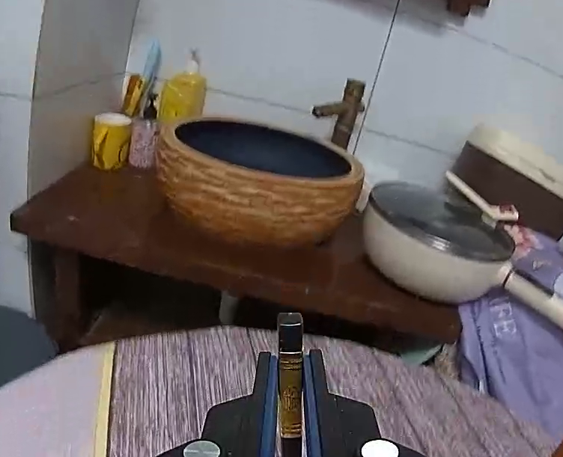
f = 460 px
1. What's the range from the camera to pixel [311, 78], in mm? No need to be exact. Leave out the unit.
1026
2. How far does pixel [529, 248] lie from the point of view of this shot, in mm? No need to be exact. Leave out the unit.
795
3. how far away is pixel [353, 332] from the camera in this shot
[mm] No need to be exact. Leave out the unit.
755
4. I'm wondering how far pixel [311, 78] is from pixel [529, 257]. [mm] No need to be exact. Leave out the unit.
619
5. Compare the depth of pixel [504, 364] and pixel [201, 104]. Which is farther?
pixel [201, 104]
